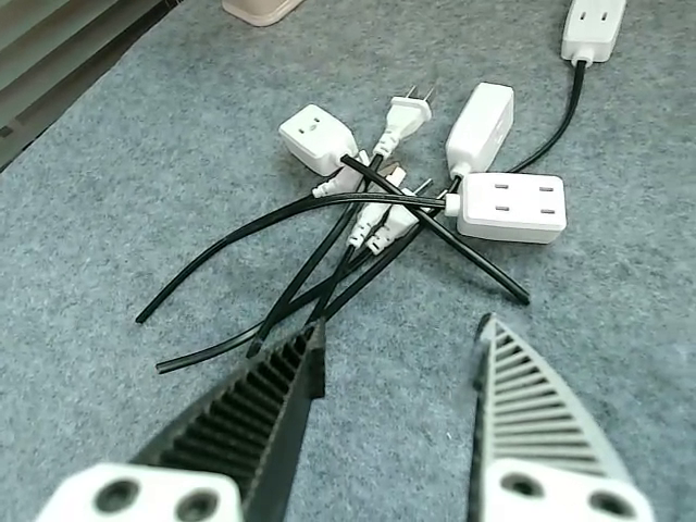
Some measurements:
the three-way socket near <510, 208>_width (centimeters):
4
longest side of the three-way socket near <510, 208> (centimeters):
6
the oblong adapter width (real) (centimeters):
3
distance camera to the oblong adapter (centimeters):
28
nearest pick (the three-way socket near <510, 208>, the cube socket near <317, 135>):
three-way socket
